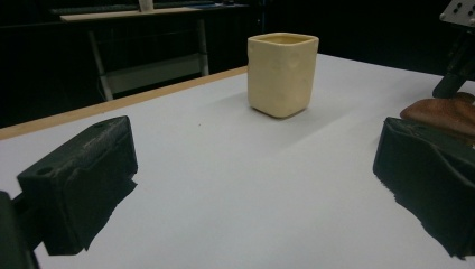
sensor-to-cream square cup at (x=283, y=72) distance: 13 in
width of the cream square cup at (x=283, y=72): 4 in
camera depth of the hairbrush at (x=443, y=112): 12 in
